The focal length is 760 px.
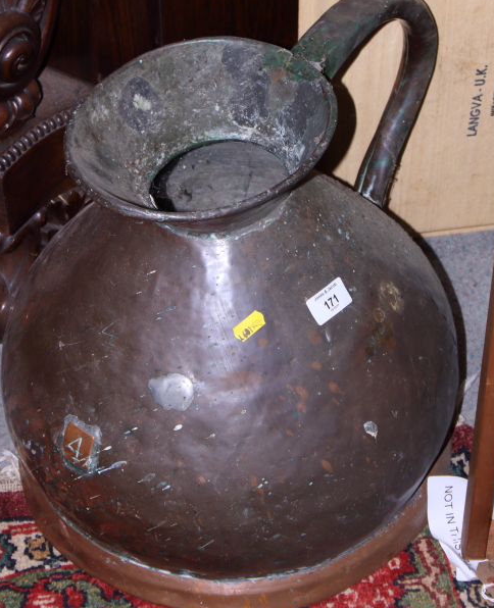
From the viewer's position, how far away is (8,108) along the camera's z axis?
1289 millimetres

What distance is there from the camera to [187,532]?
912 mm

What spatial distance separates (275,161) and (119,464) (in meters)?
0.50

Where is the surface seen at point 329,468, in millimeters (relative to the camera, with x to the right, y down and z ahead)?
(96, 194, 889)

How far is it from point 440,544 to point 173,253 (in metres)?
0.69

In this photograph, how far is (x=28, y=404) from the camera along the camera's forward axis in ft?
3.16

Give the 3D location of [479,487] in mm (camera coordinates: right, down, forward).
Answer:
(318, 251, 1039)

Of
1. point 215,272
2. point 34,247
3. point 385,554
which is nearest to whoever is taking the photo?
point 215,272

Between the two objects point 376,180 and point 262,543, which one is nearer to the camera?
point 262,543

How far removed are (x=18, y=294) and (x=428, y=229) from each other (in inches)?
39.7

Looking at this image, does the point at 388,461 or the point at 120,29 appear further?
the point at 120,29

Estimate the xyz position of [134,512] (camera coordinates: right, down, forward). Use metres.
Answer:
(-0.14, 0.25, 0.91)

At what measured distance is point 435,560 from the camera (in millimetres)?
1202

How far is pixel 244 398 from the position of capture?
849 millimetres

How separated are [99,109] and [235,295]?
27cm

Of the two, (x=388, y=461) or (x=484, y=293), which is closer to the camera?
(x=388, y=461)

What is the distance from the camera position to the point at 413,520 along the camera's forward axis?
1172 millimetres

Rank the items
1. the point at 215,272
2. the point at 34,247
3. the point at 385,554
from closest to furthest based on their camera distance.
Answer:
the point at 215,272
the point at 385,554
the point at 34,247

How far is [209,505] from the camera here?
88cm

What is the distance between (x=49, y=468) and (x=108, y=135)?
1.40 feet

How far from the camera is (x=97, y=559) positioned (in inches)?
44.0

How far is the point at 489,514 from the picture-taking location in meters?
1.08

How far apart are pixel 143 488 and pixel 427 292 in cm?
44
